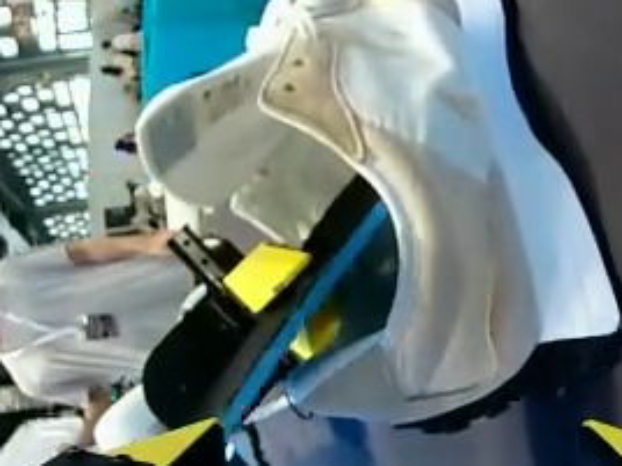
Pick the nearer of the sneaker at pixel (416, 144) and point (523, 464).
the sneaker at pixel (416, 144)
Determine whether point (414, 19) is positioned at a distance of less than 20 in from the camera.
yes
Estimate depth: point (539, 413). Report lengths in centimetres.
20.7 cm
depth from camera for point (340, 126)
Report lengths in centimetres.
15.9 cm
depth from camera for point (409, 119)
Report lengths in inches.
6.3 in
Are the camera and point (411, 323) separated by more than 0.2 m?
no
